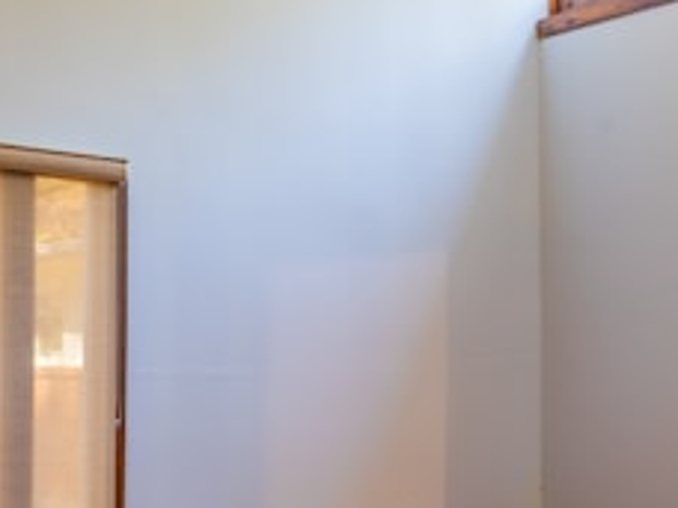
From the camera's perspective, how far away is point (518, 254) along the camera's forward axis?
6.15 metres

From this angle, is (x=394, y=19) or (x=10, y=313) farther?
(x=394, y=19)

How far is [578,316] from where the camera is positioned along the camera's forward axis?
5.98 m

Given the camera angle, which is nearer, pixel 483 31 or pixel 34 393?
pixel 34 393

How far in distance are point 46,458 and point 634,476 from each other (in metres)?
2.91

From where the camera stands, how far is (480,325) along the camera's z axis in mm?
5950

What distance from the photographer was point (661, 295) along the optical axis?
5.53m

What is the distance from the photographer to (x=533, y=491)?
19.9 ft

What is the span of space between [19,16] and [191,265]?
3.90ft

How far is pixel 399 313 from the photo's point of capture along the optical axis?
5640 mm

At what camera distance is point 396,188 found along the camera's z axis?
569 centimetres

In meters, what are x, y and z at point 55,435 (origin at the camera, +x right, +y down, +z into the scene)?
(-1.11, 0.74, 4.63)

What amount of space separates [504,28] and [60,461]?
3.34 m

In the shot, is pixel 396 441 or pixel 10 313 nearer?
pixel 10 313

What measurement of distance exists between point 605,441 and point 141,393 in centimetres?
248

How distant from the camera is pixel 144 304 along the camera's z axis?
192 inches

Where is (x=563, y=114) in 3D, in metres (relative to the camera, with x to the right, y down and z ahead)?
(1.29, -0.80, 6.17)

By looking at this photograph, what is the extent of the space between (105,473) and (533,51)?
11.0 ft

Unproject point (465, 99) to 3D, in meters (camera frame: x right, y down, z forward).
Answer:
(0.70, -0.85, 6.02)

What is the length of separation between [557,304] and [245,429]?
2013mm

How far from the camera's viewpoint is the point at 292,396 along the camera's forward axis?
17.2 ft
